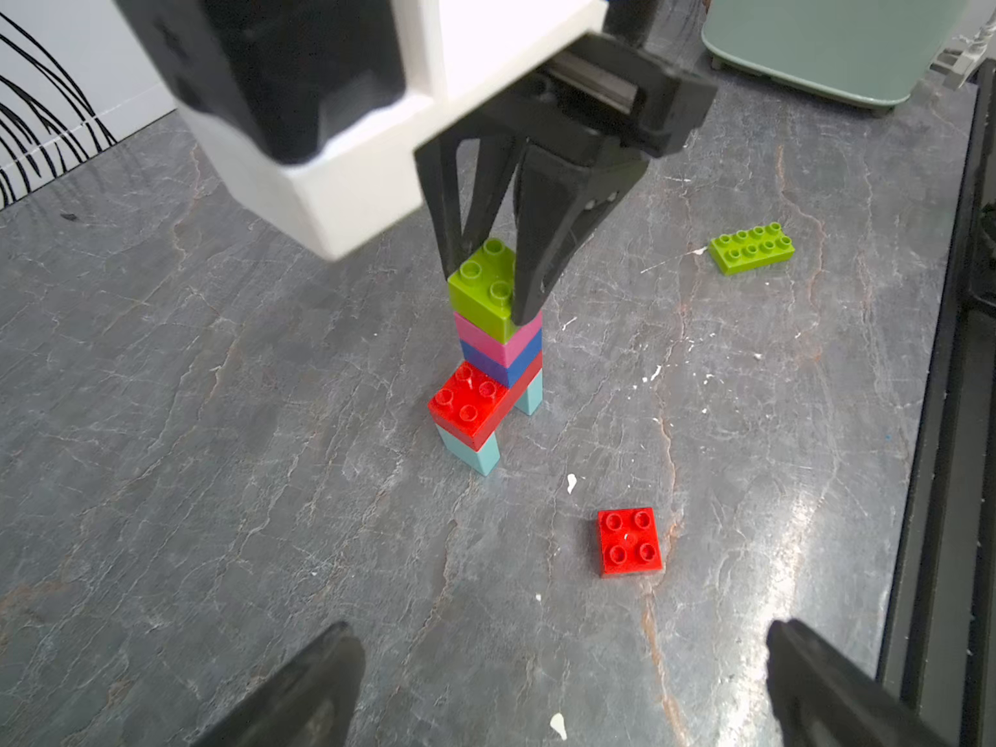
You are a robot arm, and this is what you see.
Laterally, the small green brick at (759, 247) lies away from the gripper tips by 16.2 cm right.
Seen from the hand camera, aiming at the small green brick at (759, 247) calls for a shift up.
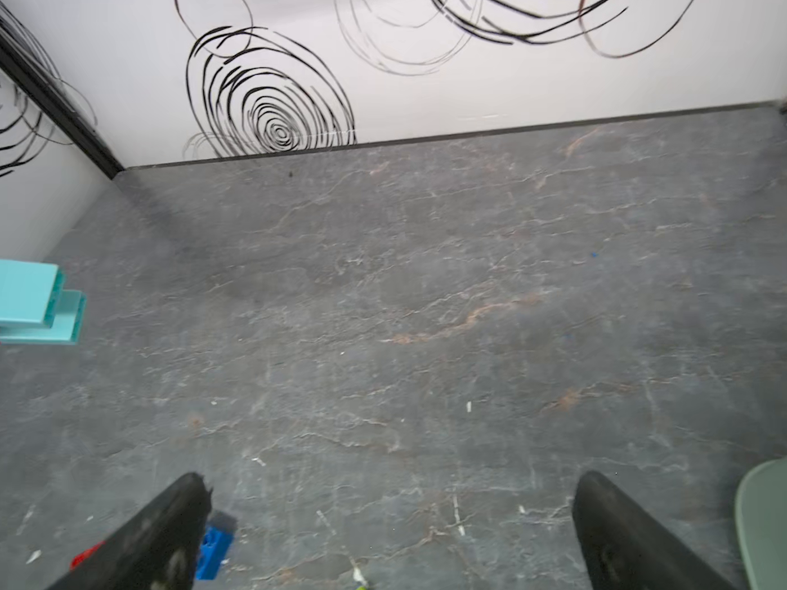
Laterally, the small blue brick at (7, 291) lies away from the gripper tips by 20.6 cm left.
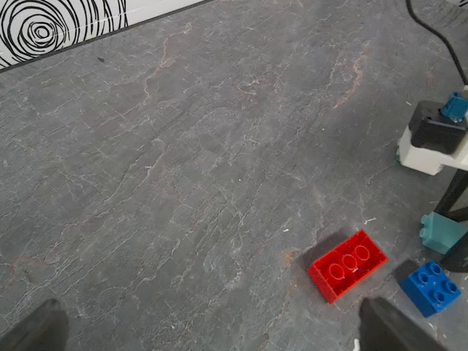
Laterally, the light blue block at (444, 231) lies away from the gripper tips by 22.9 cm right.
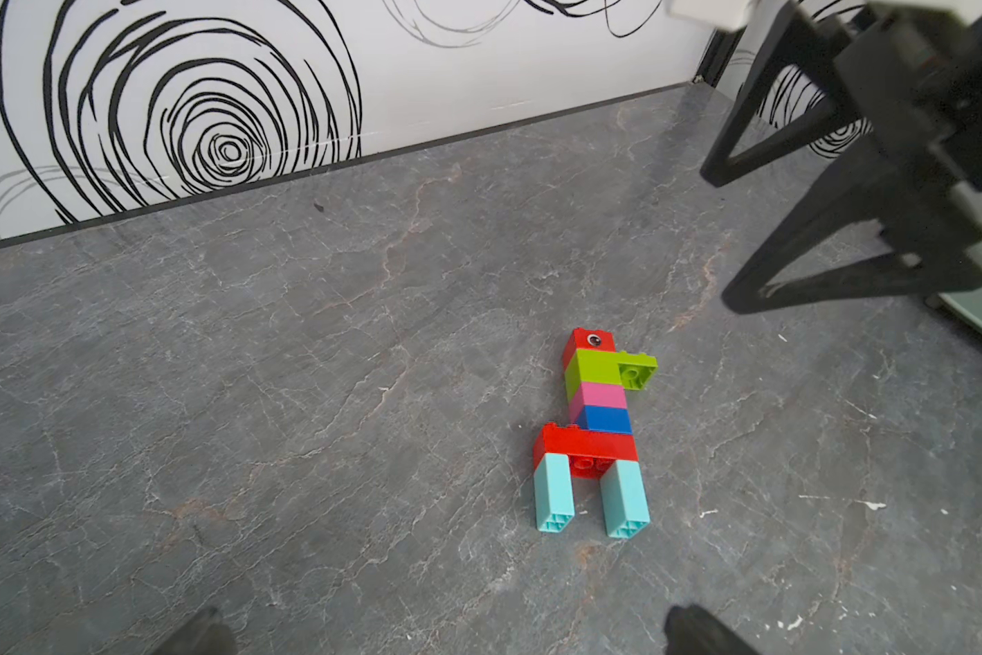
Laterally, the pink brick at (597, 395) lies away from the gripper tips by 10.9 cm right.
